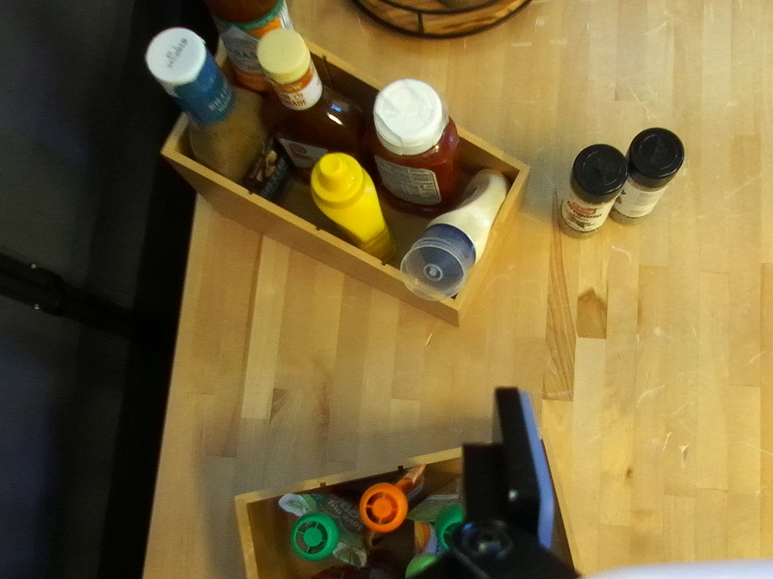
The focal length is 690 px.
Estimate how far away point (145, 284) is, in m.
0.871
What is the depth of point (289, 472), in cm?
63.6
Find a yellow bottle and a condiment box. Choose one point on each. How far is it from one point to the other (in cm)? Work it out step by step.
Yellow bottle: at (345, 196), depth ~ 52.3 cm
Condiment box: at (289, 221), depth ~ 57.2 cm
Difference in the image plane ~ 5.4 cm
Depth difference = 57.2 - 52.3 = 4.9 cm
Straight-line distance = sqrt(difference in the image plane**2 + depth difference**2) = sqrt(5.4**2 + 4.9**2) = 7.3 cm
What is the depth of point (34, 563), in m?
0.706
